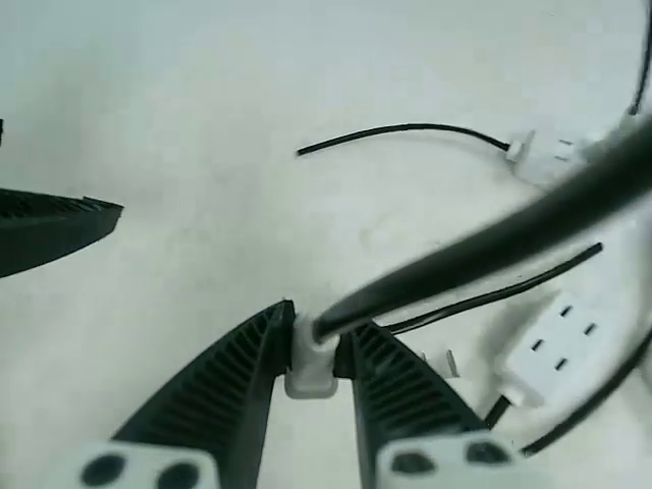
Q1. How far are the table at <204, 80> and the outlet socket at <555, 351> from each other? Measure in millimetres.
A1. 274 mm

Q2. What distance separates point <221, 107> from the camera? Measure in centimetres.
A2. 31.3 cm

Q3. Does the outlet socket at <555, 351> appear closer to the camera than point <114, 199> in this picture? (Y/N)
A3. Y

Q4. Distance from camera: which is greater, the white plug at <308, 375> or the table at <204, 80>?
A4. the table

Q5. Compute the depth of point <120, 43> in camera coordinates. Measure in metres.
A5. 0.348 m

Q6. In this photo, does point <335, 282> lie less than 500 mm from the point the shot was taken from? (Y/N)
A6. Y

